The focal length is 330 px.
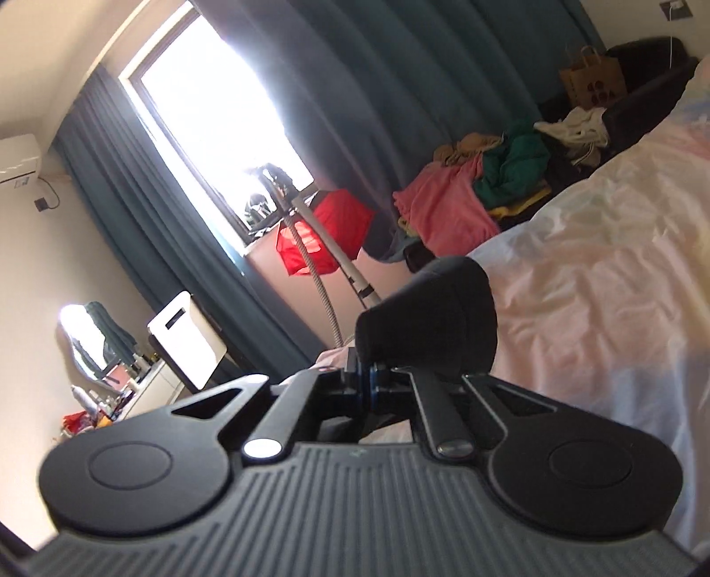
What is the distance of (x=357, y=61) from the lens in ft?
4.525

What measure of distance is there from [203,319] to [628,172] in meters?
1.747

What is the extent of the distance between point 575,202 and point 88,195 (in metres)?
2.662

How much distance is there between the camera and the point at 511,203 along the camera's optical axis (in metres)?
1.109

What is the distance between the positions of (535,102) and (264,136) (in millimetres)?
1479

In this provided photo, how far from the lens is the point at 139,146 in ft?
5.224

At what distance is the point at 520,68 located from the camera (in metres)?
1.274

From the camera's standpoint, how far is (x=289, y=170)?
5.797 ft

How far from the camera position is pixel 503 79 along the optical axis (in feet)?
4.293

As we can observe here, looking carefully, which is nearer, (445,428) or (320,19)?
(445,428)

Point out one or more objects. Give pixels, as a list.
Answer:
- bright window (212, 115)

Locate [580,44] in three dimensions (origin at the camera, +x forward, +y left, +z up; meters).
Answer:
(1.130, -1.156, 1.228)

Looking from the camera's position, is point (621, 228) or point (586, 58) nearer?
point (621, 228)

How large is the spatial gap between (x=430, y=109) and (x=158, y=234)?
1768mm

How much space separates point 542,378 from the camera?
12.93 inches

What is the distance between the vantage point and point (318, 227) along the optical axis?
3.851ft

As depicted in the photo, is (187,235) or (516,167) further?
(187,235)

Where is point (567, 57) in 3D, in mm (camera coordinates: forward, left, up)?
(1181, -1064, 1134)
